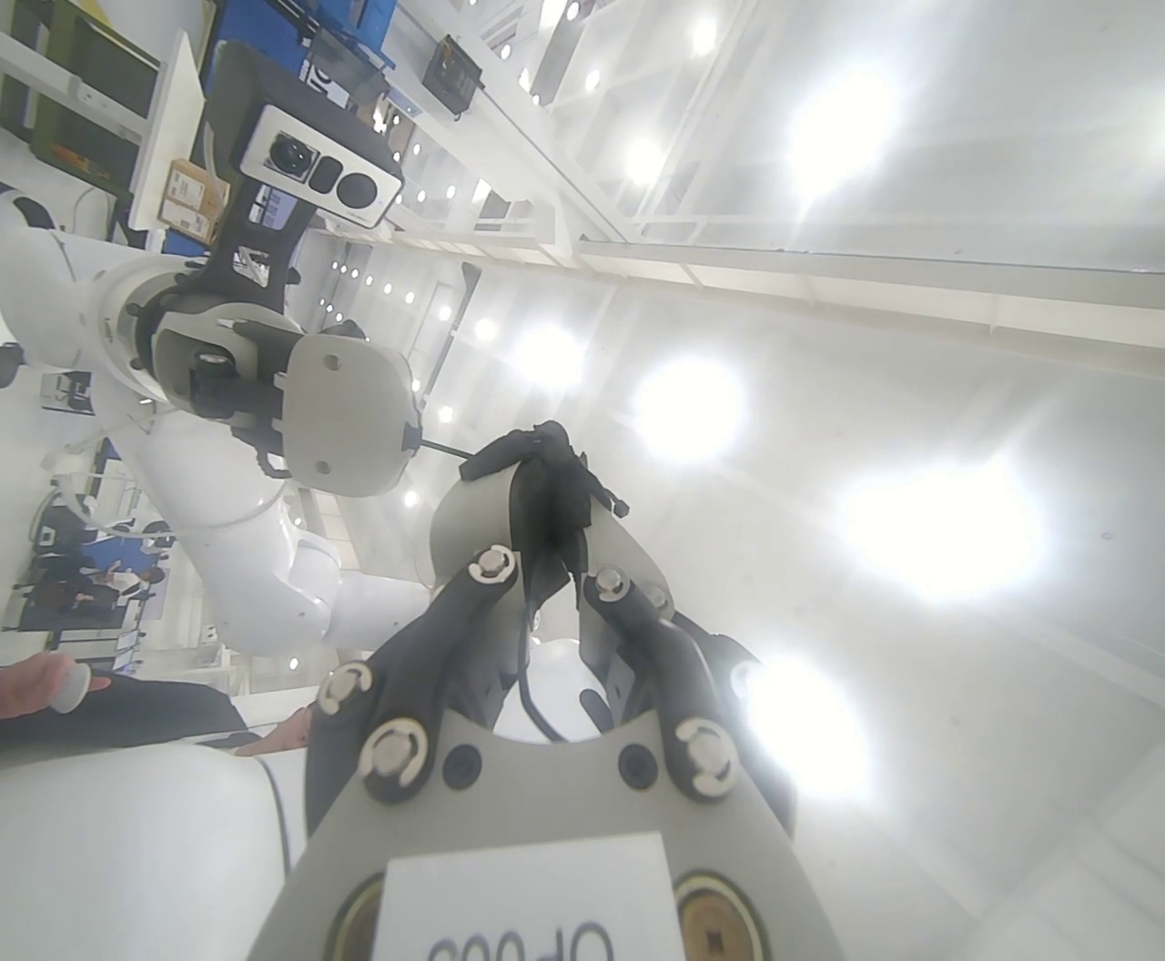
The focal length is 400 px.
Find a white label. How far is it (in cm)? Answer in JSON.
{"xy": [596, 899], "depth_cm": 4.5}
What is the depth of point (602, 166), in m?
5.17
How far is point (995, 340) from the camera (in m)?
3.70
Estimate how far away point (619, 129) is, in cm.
505.2
